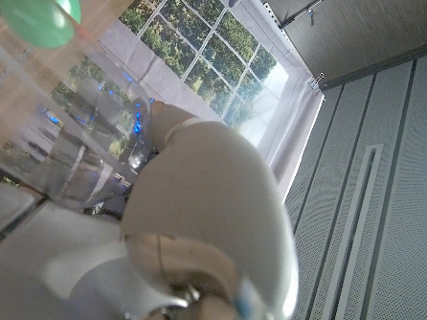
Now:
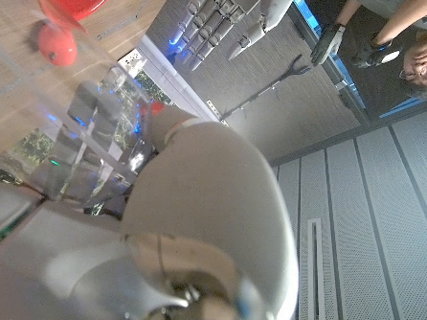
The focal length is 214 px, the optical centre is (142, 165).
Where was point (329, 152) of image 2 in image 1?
[420, 64]
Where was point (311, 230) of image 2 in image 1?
[368, 157]
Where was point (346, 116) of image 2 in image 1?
out of view
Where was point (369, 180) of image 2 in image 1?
out of view
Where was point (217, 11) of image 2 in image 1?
out of view
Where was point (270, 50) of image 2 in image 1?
out of view
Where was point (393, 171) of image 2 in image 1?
out of view
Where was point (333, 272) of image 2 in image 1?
[383, 198]
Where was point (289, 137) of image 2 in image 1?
[367, 46]
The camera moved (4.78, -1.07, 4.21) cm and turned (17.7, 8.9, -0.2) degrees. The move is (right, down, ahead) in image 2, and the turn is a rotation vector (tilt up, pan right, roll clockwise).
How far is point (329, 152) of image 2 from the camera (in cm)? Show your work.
Same point in image 1: (420, 64)
Lens distortion: small, but non-square pixels can throw off triangulation
Depth ≈ 182.8 cm
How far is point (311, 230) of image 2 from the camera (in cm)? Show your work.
Same point in image 1: (368, 157)
Lens distortion: small, but non-square pixels can throw off triangulation
Depth ≈ 148.3 cm
